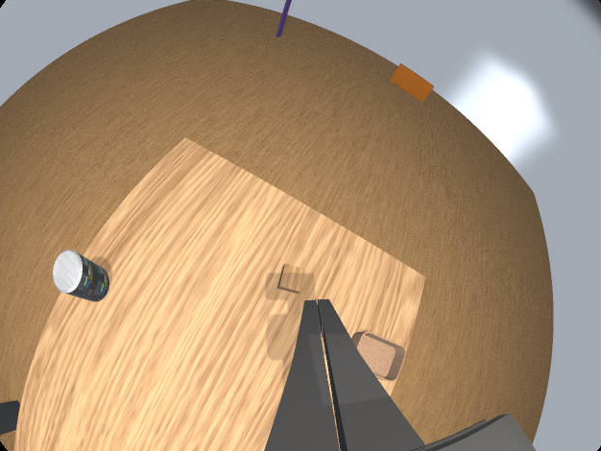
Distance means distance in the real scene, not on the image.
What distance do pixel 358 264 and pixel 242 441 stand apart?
0.455m

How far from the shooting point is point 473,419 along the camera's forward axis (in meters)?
1.044

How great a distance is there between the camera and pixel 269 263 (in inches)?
17.93

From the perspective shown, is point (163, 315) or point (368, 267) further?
point (368, 267)

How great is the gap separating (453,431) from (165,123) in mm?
3216

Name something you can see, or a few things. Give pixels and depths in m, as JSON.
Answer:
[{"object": "can", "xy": [80, 276], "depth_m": 0.240}, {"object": "tray", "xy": [380, 354], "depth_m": 0.430}, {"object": "block", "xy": [291, 278], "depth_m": 0.429}]

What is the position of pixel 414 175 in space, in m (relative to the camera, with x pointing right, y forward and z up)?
(1.033, 1.895, 0.458)

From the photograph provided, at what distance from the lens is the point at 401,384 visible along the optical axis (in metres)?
1.093

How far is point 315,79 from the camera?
2.143m

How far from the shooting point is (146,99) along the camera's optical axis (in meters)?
1.444

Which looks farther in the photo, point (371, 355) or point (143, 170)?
point (143, 170)

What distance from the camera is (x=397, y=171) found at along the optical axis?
1.840 meters

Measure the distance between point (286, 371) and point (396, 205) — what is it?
5.068 feet

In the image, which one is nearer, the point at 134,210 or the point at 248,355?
the point at 248,355

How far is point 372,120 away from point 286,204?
2001 millimetres

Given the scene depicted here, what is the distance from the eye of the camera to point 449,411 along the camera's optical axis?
1057mm

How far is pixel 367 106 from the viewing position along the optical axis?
2.179 metres

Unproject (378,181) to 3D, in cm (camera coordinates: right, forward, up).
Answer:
(60.7, 170.6, 33.9)
